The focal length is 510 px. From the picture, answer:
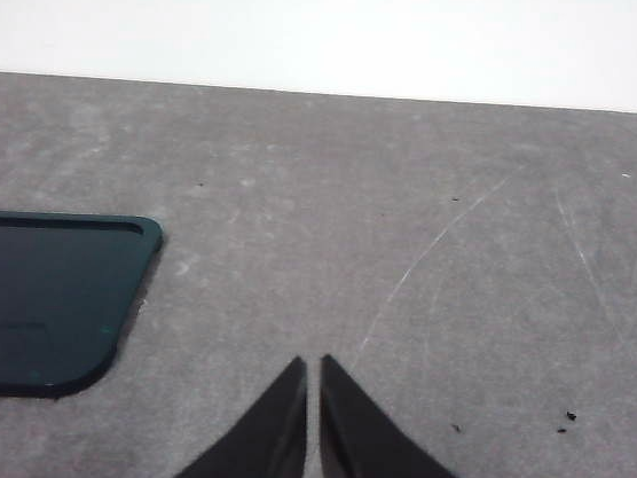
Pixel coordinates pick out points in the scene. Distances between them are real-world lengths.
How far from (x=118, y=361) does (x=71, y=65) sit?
539 mm

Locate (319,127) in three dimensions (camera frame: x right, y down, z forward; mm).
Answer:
(1, -127, 591)

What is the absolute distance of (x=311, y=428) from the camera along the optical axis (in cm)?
24.4

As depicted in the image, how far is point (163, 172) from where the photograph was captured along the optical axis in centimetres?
46.3

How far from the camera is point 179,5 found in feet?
2.09

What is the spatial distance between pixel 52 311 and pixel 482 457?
24.2cm

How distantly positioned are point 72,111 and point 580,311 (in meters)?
0.53

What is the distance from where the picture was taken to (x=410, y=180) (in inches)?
19.28

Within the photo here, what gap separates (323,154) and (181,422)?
13.41 inches

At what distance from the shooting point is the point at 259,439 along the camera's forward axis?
0.275ft

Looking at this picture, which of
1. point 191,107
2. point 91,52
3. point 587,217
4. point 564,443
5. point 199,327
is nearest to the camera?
point 564,443

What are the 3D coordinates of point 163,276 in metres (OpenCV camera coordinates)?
(-0.101, 0.025, 0.335)

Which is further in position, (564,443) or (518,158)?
(518,158)

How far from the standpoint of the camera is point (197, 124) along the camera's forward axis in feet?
1.86

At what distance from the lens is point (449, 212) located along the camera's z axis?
44.2cm

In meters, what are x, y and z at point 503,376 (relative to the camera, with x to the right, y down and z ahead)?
(0.101, 0.076, 0.285)

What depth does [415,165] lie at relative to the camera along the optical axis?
520mm

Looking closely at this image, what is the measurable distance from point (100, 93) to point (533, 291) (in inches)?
21.15

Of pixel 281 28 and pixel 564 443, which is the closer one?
pixel 564 443

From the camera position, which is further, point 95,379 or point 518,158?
point 518,158

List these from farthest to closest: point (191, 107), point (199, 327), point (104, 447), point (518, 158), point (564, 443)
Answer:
point (191, 107), point (518, 158), point (199, 327), point (564, 443), point (104, 447)

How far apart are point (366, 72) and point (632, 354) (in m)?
0.49

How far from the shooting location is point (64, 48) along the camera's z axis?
2.168 feet
